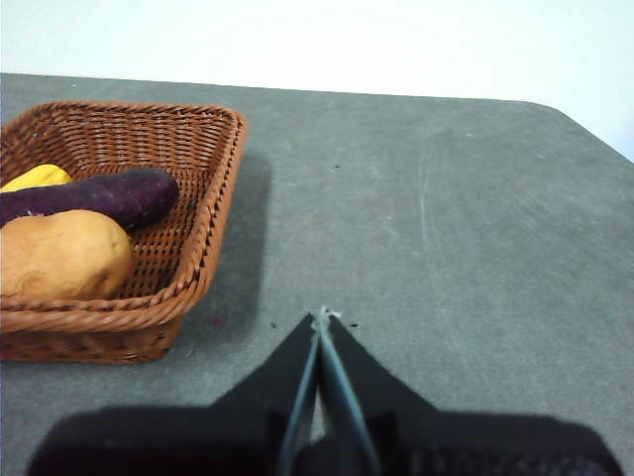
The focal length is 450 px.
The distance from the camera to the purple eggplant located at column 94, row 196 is 11.5 in.
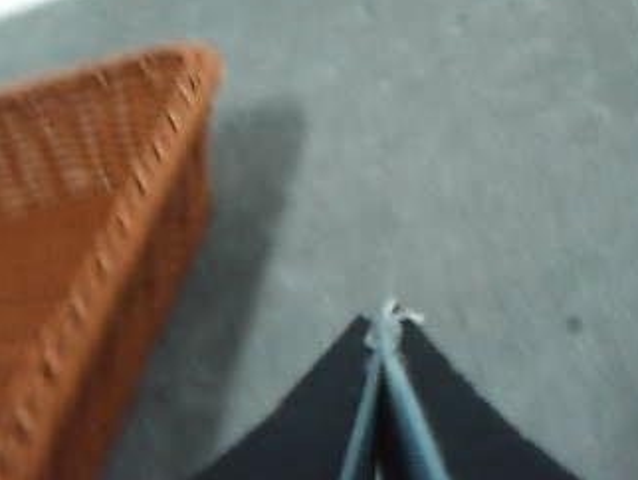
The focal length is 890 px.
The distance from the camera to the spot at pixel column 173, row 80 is 15.8 in.
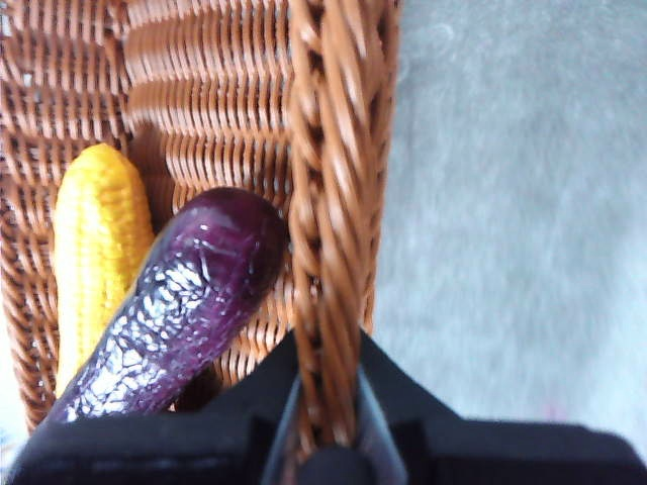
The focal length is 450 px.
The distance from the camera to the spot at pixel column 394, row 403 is 3.3 in.
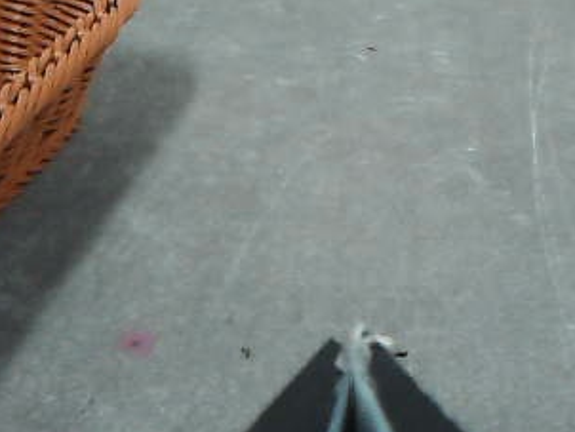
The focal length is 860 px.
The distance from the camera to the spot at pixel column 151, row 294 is 12.4 in.
